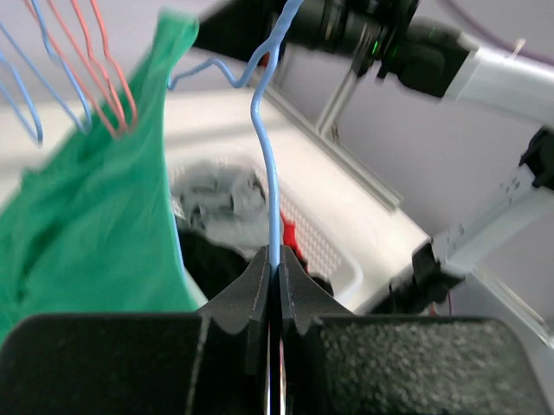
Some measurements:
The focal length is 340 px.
Input: Farther one, the point at <255, 13> or the point at <345, 97>?
Output: point at <345, 97>
Input: Depth of the point at <28, 392> from the viewer (cm)? Leave out the unit.
Output: 3.0
Input: So which is further, the point at <503, 169> or the point at <418, 380>?
Output: point at <503, 169>
Input: Depth to the point at <511, 27>, please. Answer in cm. Leave out the unit.
Output: 65.3
Input: Range to the point at <437, 183> (cm)? Leave out the unit.
Output: 86.4
Input: Work out how far the point at <511, 27> is from the point at <255, 13>. Answer in cm. Leave out the unit.
Output: 61.1
Input: Taking depth into account, what's the distance between the point at <418, 380> and the point at <345, 97> (cm)? Leave out the unit.
Output: 91.9
